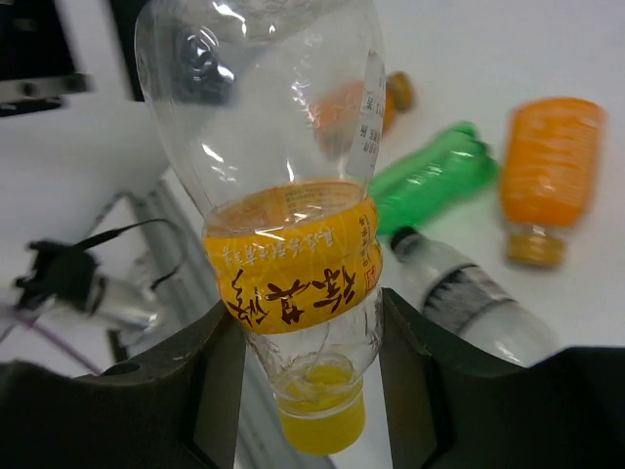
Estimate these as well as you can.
1. How far from the camera would you say the yellow-capped bottle near (283, 195) is, in centimeters?
11.2 centimetres.
2. Please tell me the depth of the point at (120, 175) as seen from the camera. (in centimeters)
Close to 78.5 centimetres.
3. Seen from the camera, which is farther off, the point at (460, 178) or the point at (80, 298)?
The more distant is the point at (80, 298).
4. From where this photo was taken, how far away is the point at (77, 190), in centimeters?
I'd estimate 75.6 centimetres.
5. Estimate the camera's range to the point at (74, 85). (in centimeters)
The camera is 19.8 centimetres from the point at (74, 85).
